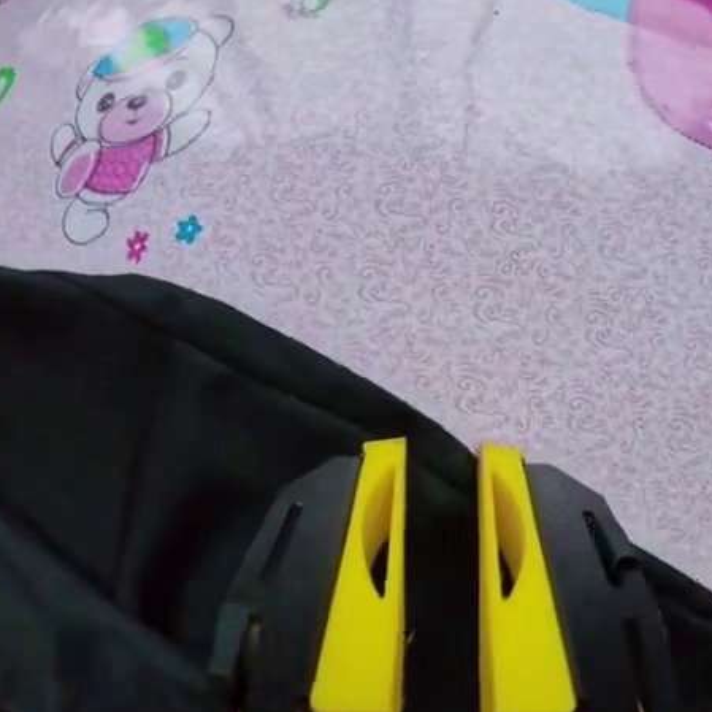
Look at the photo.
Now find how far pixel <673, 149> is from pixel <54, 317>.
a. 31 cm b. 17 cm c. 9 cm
a
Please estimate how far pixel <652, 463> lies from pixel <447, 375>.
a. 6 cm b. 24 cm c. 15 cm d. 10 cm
d
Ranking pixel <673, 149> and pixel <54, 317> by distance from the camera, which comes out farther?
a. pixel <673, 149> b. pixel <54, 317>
b
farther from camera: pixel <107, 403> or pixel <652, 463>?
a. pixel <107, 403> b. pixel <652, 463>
a
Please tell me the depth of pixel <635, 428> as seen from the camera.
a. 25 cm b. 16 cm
b
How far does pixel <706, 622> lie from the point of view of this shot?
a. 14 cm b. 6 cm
a
